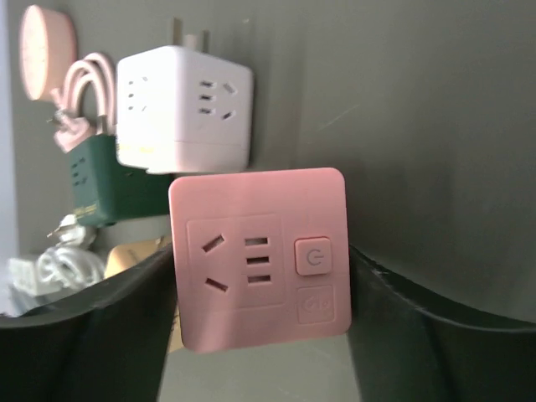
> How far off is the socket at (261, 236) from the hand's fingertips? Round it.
Approximately 4 cm.
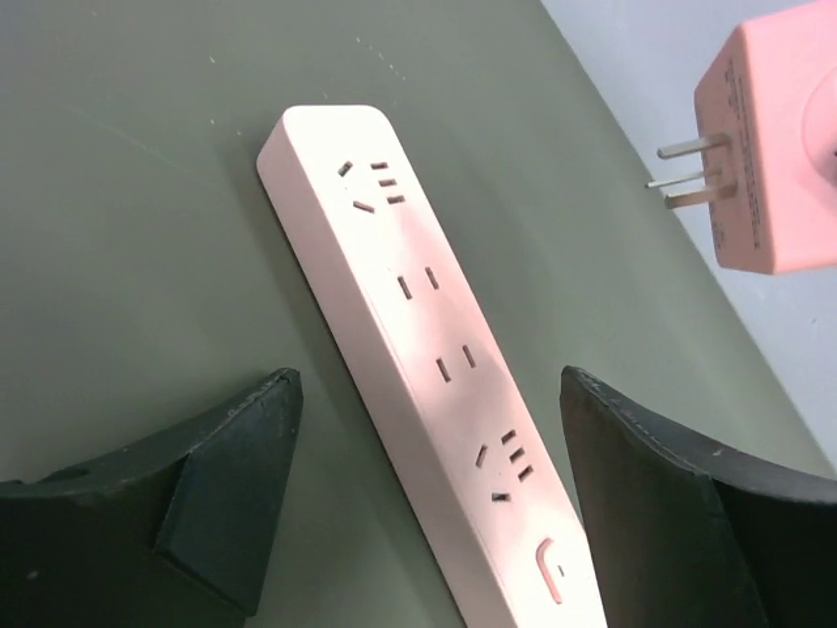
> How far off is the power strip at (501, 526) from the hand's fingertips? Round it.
Approximately 5 cm.
